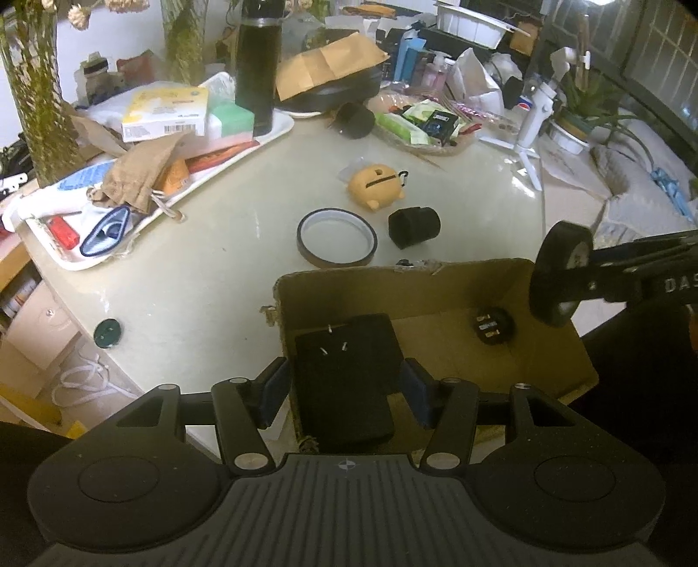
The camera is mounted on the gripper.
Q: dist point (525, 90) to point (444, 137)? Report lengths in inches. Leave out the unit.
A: 34.2
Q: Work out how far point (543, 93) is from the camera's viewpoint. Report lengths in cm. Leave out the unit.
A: 46.4
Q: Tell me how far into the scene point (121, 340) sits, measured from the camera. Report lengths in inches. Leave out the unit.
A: 9.4
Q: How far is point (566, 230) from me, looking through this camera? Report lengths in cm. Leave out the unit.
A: 16.5
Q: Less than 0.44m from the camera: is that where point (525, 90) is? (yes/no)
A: no
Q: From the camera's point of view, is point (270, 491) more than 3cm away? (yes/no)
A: yes
